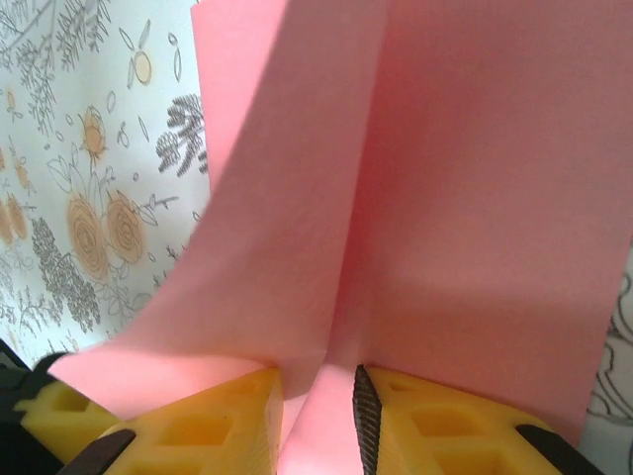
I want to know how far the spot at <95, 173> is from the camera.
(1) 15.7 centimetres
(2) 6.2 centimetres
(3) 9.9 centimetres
1
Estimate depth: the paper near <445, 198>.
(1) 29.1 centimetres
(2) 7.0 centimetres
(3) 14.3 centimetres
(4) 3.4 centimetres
2
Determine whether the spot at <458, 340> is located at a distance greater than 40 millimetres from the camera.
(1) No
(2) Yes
2
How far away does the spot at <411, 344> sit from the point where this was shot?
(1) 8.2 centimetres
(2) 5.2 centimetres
1
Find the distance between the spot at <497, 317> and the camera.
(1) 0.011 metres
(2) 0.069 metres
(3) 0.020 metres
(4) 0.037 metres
2
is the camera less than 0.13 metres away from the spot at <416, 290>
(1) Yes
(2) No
1
